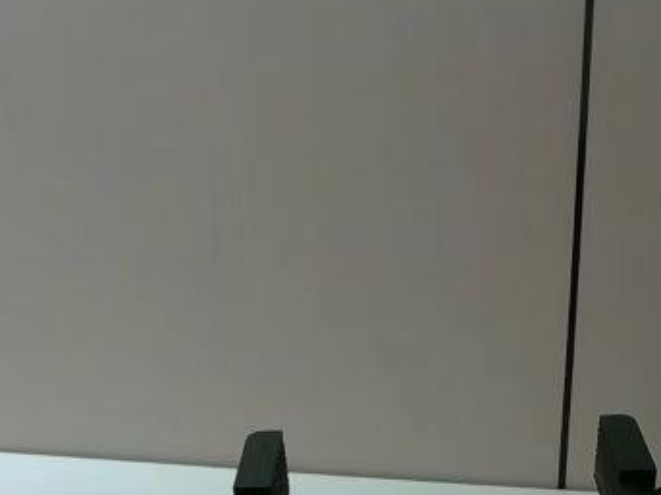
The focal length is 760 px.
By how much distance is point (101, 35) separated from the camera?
0.413m

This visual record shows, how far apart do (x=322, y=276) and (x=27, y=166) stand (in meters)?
0.178

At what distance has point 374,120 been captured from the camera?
39.4cm

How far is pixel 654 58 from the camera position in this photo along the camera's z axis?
35.0 centimetres

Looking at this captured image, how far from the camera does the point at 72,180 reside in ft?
1.466

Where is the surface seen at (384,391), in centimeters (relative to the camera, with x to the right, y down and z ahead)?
(3.3, 8.5, 45.0)

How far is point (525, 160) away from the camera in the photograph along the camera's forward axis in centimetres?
38.3

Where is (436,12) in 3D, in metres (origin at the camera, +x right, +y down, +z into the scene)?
(0.053, -0.116, 0.368)

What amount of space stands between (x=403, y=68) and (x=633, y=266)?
0.525 ft

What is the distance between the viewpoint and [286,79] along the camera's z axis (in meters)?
0.398

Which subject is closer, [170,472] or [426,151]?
[426,151]

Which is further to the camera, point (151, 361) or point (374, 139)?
point (151, 361)

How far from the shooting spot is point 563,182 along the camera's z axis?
382mm

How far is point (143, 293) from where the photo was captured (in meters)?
0.463

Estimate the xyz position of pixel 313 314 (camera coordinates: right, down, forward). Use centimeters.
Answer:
(-0.9, 3.9, 44.3)

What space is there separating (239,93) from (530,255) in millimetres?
177

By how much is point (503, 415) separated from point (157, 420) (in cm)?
21.6

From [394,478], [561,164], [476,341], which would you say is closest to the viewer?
[561,164]

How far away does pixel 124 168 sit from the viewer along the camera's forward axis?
1.433 feet

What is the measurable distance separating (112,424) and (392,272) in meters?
0.213

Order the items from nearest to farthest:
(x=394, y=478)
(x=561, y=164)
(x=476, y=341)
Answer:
1. (x=561, y=164)
2. (x=476, y=341)
3. (x=394, y=478)

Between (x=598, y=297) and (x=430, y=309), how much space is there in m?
0.092
